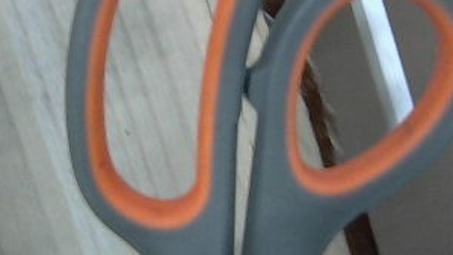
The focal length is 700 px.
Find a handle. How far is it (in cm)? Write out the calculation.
Location: (183, 233)
Edges: (67, 110), (235, 129)
Span in pixels = sqrt((235 - 67)**2 + (129 - 110)**2) = 169 px
Physical span ~ 3.4 cm
Distance from the camera = focal length * physical span / span in pixels = 700 * 3.4 / 169 = 14.1 cm
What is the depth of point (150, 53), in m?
0.27
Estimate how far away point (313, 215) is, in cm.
13.6
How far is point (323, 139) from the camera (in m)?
0.21
